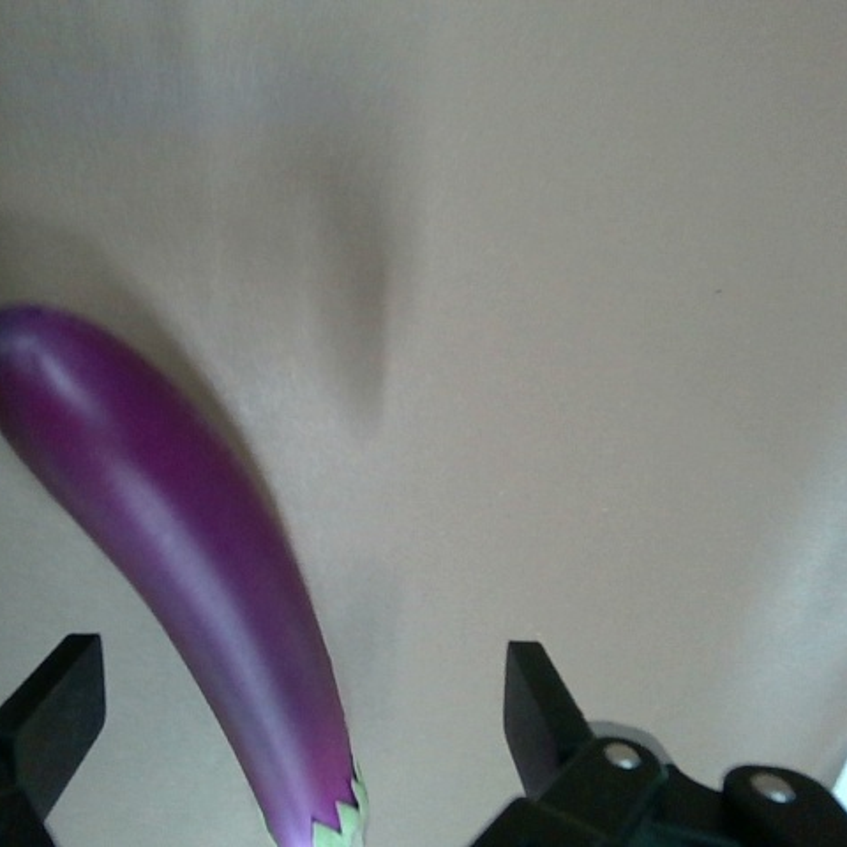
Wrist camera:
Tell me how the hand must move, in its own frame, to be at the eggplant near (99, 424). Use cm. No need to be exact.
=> left 4 cm, up 6 cm, back 1 cm
